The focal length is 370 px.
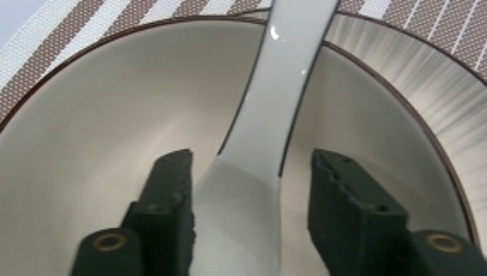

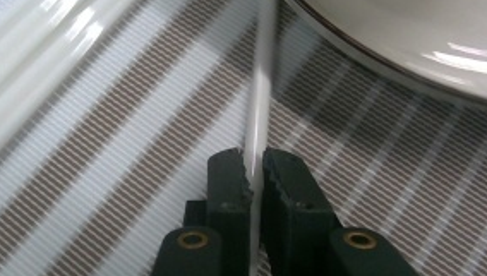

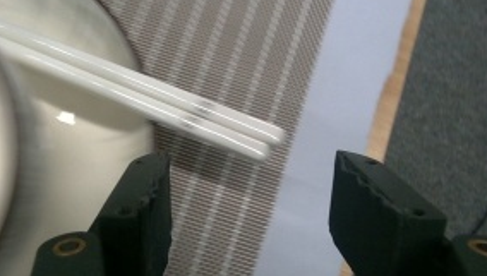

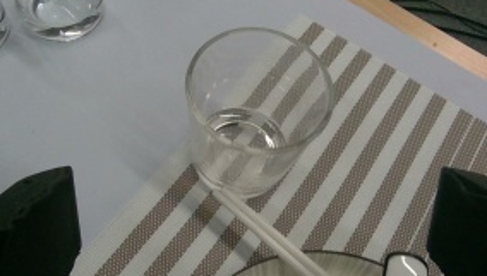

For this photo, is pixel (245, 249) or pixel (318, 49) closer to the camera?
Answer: Pixel (245, 249)
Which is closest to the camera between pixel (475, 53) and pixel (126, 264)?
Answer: Pixel (126, 264)
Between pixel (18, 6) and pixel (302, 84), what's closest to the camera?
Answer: Pixel (302, 84)
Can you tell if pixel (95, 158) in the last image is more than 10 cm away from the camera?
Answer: Yep
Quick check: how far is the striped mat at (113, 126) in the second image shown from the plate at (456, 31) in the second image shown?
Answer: 11.6 cm
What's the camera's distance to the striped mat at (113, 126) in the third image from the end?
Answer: 11.6 cm
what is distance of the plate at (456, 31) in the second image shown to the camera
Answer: 12.9 cm
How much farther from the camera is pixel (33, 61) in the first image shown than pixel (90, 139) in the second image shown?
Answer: 6.0 cm
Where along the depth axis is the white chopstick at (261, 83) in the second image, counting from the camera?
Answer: 12.2 cm
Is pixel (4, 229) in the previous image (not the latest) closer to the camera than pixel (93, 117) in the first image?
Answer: Nope
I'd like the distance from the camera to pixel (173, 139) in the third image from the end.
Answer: 11.6 cm
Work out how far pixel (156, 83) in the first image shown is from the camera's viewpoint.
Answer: 11.5 cm
